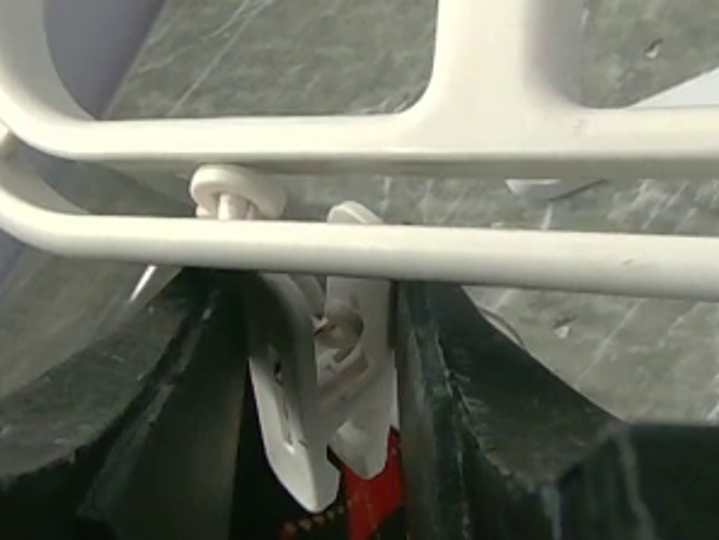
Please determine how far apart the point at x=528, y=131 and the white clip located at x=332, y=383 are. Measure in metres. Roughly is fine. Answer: ~0.06 m
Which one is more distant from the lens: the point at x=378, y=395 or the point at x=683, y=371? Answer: the point at x=683, y=371
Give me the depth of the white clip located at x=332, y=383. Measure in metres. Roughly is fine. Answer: ~0.14 m
